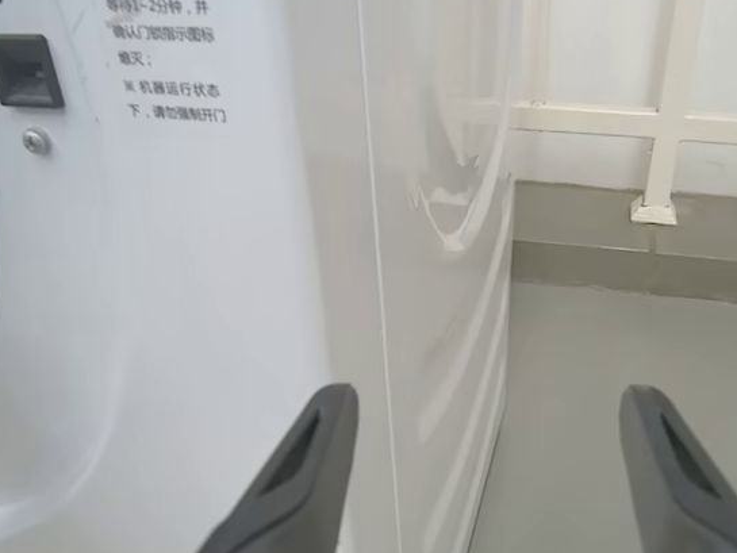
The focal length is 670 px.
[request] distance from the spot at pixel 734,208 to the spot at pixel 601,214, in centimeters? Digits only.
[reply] 24.7
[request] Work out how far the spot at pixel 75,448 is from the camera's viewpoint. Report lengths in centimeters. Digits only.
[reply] 31.1
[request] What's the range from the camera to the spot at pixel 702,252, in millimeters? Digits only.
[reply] 984
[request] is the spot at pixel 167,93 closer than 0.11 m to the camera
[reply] No
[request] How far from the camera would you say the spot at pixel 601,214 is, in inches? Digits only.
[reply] 44.7
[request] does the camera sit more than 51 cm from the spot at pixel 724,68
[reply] Yes
